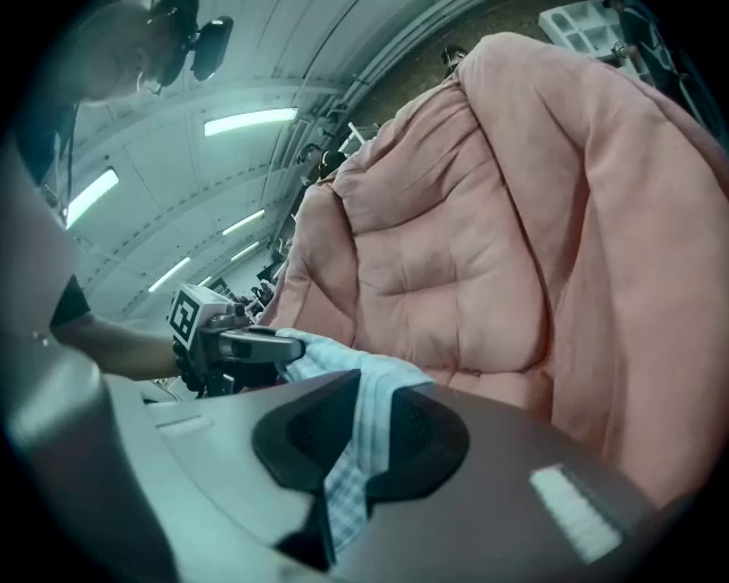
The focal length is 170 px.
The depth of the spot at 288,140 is 238.2 cm.
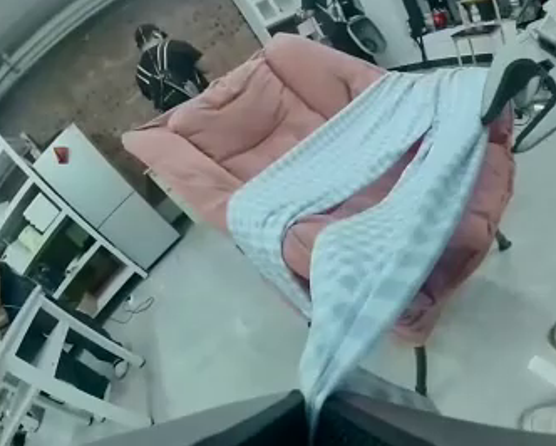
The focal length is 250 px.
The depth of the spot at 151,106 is 275.2 cm.
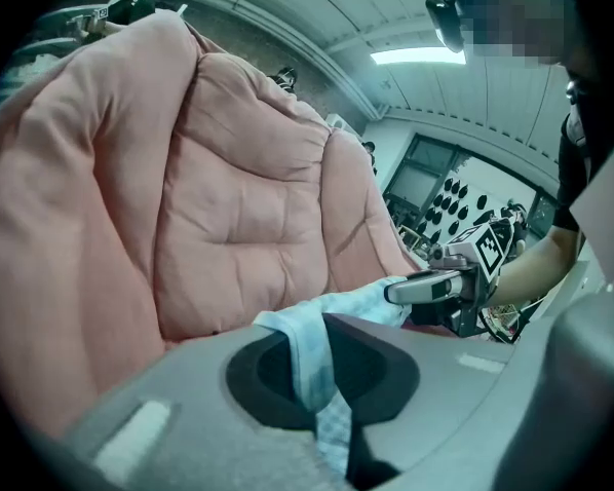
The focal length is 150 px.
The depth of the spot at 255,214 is 27.7 cm.
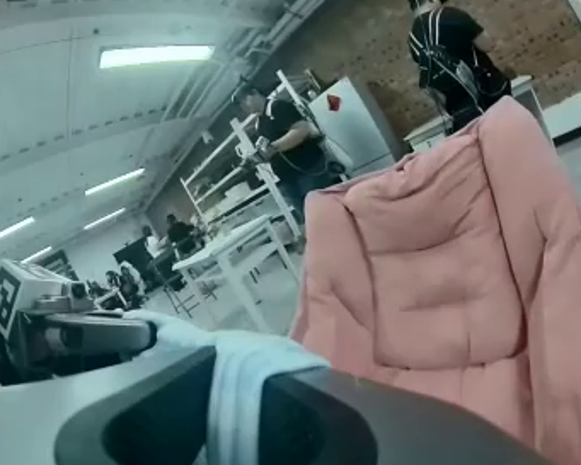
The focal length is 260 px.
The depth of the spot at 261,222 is 186.8 cm.
